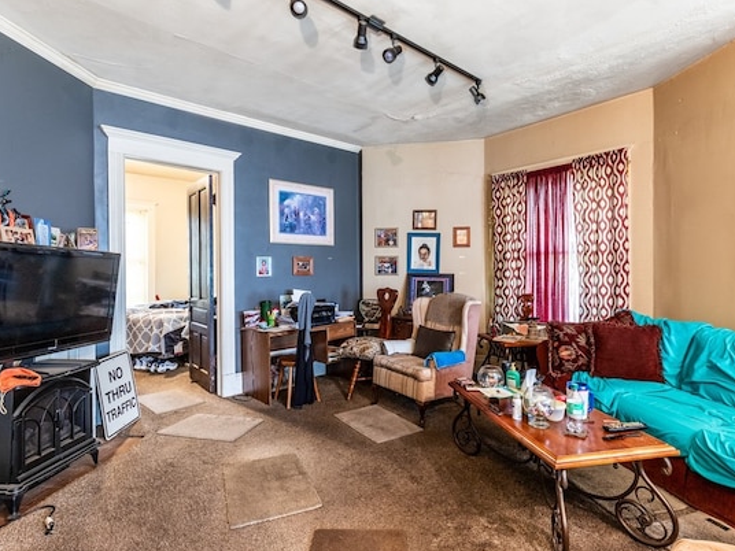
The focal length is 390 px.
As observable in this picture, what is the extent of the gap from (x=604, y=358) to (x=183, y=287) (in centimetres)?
653

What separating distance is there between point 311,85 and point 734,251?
3.40 m

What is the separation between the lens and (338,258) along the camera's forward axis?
4843mm

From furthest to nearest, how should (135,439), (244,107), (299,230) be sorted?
(299,230) > (244,107) > (135,439)

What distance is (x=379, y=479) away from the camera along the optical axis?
244 cm

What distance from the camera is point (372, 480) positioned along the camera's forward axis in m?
2.42

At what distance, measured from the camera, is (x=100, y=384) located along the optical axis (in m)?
3.06

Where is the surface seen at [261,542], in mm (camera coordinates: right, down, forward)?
(-502, 1269, 1922)

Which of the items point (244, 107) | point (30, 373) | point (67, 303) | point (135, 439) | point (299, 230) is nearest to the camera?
point (30, 373)

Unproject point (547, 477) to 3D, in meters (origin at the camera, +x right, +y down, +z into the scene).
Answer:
(1.11, 1.24, 2.39)

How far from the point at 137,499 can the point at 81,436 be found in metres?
0.69

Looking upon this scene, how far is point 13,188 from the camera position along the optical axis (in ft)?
8.49

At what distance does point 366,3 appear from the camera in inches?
88.4

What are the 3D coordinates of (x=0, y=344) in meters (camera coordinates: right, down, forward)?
(-1.97, 0.37, 2.21)

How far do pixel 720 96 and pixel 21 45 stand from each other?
4768 mm

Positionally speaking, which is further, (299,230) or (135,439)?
(299,230)

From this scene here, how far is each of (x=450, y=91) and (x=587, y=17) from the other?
123 cm

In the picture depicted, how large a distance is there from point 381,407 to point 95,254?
2.58m

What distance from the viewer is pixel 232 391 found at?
401cm

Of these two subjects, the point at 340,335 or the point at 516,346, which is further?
the point at 340,335

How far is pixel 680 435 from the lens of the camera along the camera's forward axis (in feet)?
6.78

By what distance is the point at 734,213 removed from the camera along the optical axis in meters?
2.63

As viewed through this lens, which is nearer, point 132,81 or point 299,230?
point 132,81
